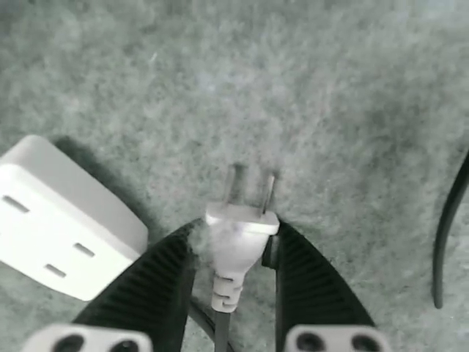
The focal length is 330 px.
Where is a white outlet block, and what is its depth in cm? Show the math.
Location: (62, 220)
Endpoints: (18, 270), (93, 178)
Span in the image = sqrt((93 - 18)^2 + (270 - 178)^2) = 119 px
Real span ≈ 3.5 cm
Distance from the camera = focal length * real span / span in the image = 330 * 3.5 / 119 = 9.7 cm
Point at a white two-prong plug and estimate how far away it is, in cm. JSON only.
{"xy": [237, 246], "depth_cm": 11.2}
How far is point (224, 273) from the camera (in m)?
0.116
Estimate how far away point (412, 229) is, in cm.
12.5
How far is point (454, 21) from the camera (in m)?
0.095
